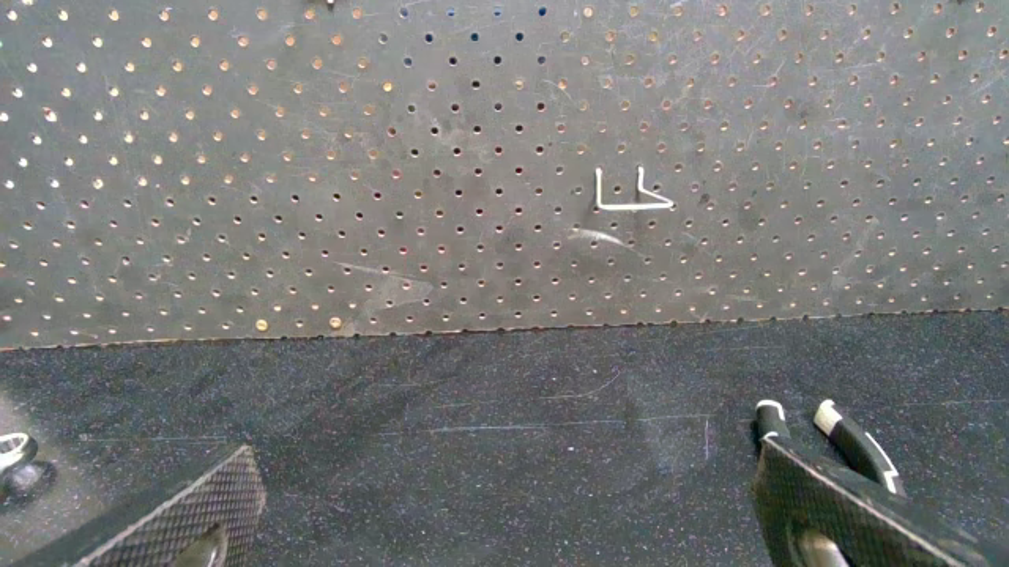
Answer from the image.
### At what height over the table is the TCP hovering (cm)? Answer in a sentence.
The tips are 14.6 centimeters up.

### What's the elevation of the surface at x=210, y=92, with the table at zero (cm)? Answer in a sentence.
It's 16.8 centimeters up.

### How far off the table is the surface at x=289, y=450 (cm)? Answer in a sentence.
It's 0.0 centimeters up.

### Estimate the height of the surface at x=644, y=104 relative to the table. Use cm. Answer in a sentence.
It's 15.7 centimeters up.

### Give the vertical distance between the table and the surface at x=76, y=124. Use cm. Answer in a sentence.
Its height is 15.3 centimeters.

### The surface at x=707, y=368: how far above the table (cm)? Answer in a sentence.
It's 0.0 centimeters up.

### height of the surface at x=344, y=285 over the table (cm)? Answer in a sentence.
Its height is 4.1 centimeters.

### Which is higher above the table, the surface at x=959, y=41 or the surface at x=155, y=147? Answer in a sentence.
The surface at x=959, y=41 is higher.

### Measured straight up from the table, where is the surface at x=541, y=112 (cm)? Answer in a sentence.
Its height is 15.3 centimeters.

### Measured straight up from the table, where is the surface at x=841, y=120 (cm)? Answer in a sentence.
It's 14.5 centimeters up.

